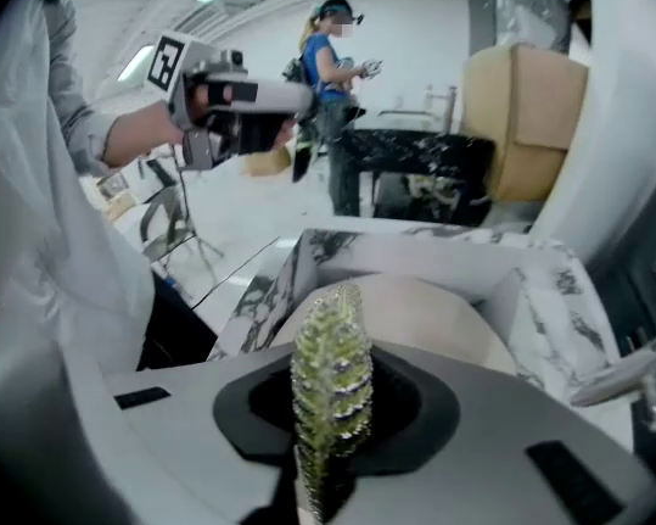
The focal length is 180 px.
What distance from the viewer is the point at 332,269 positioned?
1.006 feet

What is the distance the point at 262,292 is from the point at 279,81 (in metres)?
0.208

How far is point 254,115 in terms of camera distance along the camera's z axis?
15.6cm

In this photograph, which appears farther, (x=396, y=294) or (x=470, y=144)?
(x=470, y=144)

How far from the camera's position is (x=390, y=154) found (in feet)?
1.762

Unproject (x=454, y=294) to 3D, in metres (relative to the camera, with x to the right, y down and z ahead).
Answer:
(0.211, 0.057, 0.270)

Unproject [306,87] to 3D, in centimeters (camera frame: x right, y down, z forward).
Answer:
(-2.3, -15.7, 12.5)

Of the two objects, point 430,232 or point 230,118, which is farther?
point 430,232

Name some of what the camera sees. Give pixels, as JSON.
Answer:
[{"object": "faucet", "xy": [643, 370]}]

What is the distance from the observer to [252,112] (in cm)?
15.2

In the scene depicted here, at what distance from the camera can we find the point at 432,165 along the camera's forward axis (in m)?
0.519

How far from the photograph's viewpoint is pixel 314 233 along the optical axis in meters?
0.261

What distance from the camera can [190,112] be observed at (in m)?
0.126

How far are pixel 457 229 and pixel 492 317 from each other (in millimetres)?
173

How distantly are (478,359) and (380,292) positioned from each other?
0.560ft

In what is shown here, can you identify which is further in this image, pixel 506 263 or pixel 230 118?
pixel 506 263

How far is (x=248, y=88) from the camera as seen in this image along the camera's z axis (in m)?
0.119

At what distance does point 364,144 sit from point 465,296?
54.2cm
